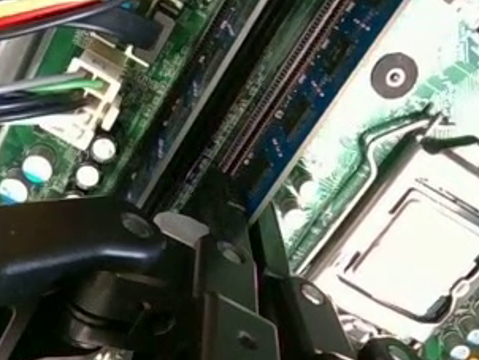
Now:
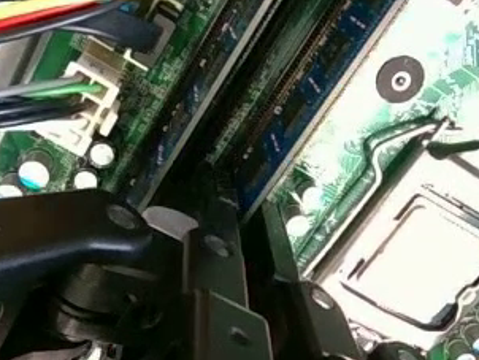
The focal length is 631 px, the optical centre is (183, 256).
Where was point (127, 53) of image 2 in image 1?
[128, 49]
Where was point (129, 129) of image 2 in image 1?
[130, 124]
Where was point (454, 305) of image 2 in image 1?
[448, 297]
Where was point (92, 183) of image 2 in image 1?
[94, 177]
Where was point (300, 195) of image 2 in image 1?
[297, 189]
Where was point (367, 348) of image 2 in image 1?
[362, 340]
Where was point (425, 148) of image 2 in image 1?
[419, 143]
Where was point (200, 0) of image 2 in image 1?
out of view
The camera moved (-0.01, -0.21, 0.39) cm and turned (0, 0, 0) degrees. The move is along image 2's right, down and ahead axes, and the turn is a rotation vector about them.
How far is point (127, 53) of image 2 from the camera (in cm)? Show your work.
Match in image 1: (128, 49)
Lens distortion: small
With the camera's turn undone = (128, 49) rotated by (0, 0, 0) degrees = (128, 49)
Parallax in y = 49 - 53 = -4 px, too small to triangulate
Depth ~ 14.2 cm
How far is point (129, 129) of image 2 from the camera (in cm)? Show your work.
Match in image 1: (130, 124)
Lens distortion: small
With the camera's turn undone = (130, 124) rotated by (0, 0, 0) degrees = (130, 124)
Parallax in y = 124 - 129 = -5 px, too small to triangulate
Depth ~ 15.6 cm
